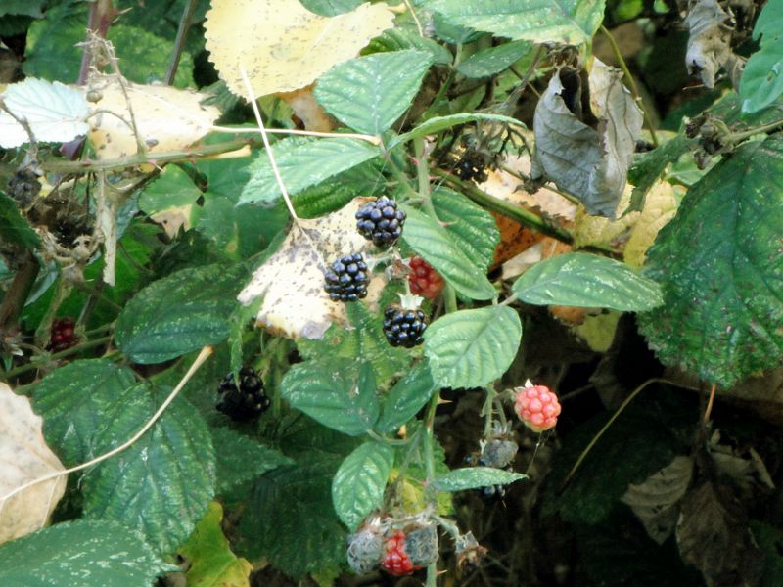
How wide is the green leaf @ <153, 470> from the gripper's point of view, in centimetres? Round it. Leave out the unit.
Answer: 5
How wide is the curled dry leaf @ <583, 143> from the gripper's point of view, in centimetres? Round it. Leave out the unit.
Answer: 4
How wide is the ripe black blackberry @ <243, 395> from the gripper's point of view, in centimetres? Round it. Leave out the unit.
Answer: 2
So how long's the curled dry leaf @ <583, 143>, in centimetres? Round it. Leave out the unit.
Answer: 6
